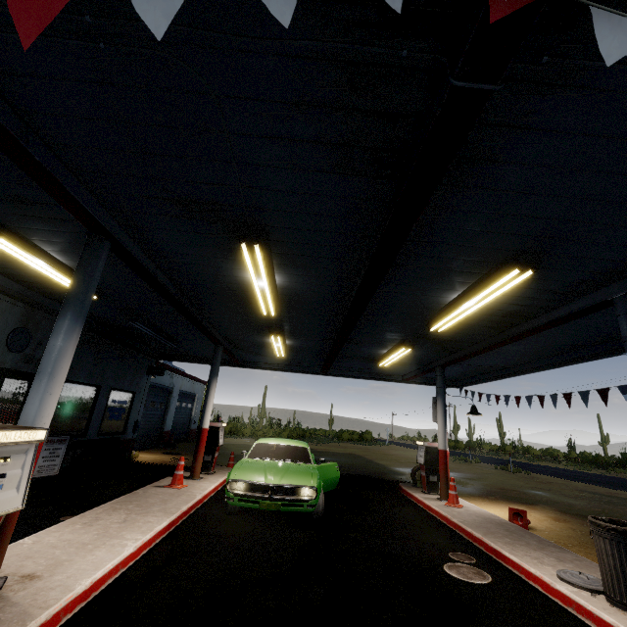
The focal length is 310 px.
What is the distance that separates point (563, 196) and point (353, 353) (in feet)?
25.9

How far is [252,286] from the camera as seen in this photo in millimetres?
5855

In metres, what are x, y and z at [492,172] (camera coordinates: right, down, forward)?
(1.63, -1.28, 2.86)

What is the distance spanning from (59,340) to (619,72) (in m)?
5.55

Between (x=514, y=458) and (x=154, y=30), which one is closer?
(x=154, y=30)

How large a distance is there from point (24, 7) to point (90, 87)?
1.32 meters

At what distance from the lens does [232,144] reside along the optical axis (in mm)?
2818

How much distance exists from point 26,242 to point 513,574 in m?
9.36

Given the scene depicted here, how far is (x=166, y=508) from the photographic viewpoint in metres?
6.04

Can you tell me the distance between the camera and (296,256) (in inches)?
182

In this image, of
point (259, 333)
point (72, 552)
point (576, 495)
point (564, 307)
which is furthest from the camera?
point (576, 495)

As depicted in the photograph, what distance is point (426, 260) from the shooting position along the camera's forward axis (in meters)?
4.41

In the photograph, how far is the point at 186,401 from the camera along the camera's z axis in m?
21.1

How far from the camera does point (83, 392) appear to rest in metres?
9.57

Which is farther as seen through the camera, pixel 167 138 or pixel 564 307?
pixel 564 307

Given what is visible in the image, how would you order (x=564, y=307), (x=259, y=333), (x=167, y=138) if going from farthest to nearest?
1. (x=259, y=333)
2. (x=564, y=307)
3. (x=167, y=138)

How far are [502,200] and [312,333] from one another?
6.00 metres

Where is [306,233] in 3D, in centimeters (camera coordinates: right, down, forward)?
(-9, -103, 405)

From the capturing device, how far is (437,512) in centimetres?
800

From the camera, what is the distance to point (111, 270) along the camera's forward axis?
5.74m

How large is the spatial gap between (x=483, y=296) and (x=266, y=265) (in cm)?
351

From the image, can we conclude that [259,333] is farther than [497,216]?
Yes

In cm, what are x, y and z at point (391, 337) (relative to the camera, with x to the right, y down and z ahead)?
(206, 63, 827)
